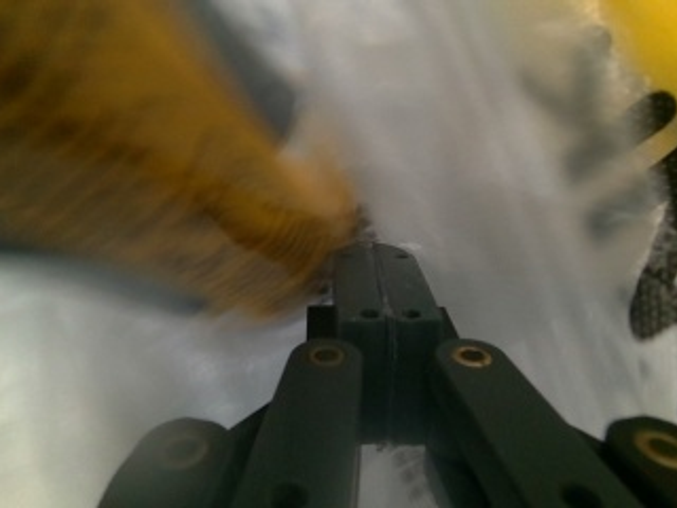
What distance separates the point at (3, 401) from the camera?
A) 12.9 cm
B) 81.2 cm
C) 44.0 cm
D) 23.9 cm
Answer:
A
What distance separates the point at (403, 229) from the camera?
A) 14.7 cm
B) 24.8 cm
C) 5.2 cm
D) 8.7 cm
Answer:
A
What distance separates the point at (138, 466) from the camera?
A) 10.5 cm
B) 2.5 cm
C) 1.2 cm
D) 5.1 cm
Answer:
D
What distance separates the point at (92, 335) from the camera?
A) 24.7 cm
B) 13.7 cm
Answer:
B
What distance separates the point at (218, 375) from the camera?
A) 13.4 cm
B) 9.5 cm
C) 19.1 cm
Answer:
A
What distance separates the point at (451, 386) from the camera?
A) 6.3 cm
B) 11.2 cm
Answer:
A
Camera-to-point at (350, 280) range?
A) 9.3 cm
B) 18.4 cm
Answer:
A
What is the direct line distance between the point at (92, 335) and the point at (350, 280)?
A) 13.8 cm
B) 9.1 cm
Answer:
B
